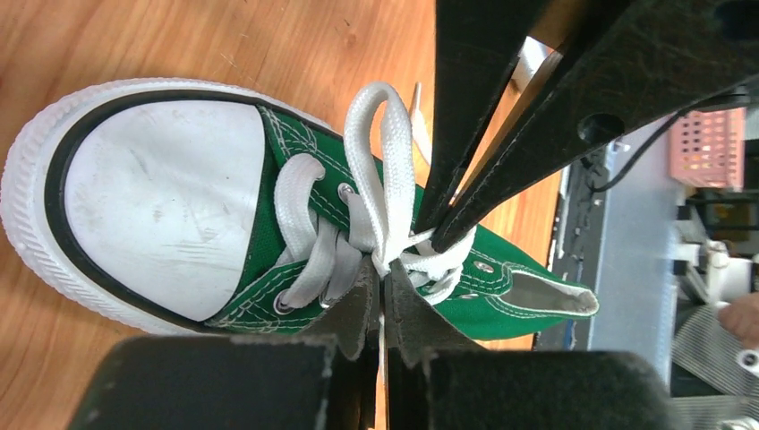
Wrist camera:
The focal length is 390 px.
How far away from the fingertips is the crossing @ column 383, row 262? 0.025 meters
